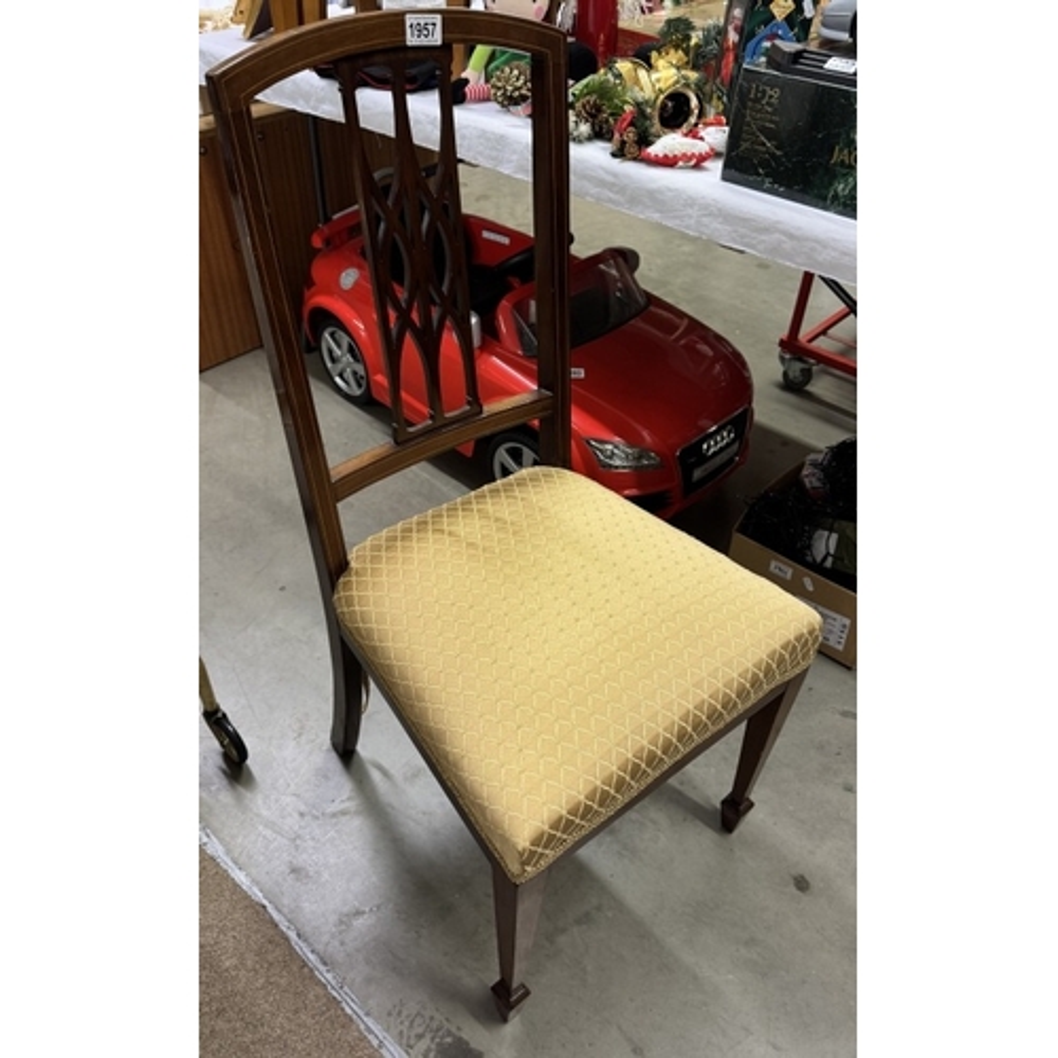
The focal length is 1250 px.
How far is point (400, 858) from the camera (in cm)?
152.1
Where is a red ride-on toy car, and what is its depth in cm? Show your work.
Position in the image: (621, 365)
Opposite edges: (312, 276), (748, 432)
Apparent size = sqrt((748 - 312)**2 + (432 - 276)**2) = 463 px
Physical size ~ 70.4 cm
Distance = focal length * physical size / apparent size = 1250 * 70.4 / 463 = 190.1 cm
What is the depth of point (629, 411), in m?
1.808
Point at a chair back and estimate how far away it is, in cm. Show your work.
Position in the image: (405, 240)
Opposite edges: (329, 595), (396, 11)
Apparent size = sqrt((396 - 329)**2 + (595 - 11)**2) = 588 px
Physical size ~ 59.5 cm
Distance = focal length * physical size / apparent size = 1250 * 59.5 / 588 = 126.5 cm
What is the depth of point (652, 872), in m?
1.514
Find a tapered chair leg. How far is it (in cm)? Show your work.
Position in the image: (756, 754)
Opposite edges: (724, 828), (805, 671)
Apparent size = sqrt((805 - 724)**2 + (828 - 671)**2) = 177 px
Physical size ~ 20.4 cm
Distance = focal length * physical size / apparent size = 1250 * 20.4 / 177 = 144.1 cm
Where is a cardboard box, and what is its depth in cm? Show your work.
Position in the image: (805, 587)
Opposite edges: (743, 517), (855, 663)
Apparent size = sqrt((855 - 743)**2 + (663 - 517)**2) = 184 px
Physical size ~ 25.3 cm
Distance = focal length * physical size / apparent size = 1250 * 25.3 / 184 = 171.9 cm
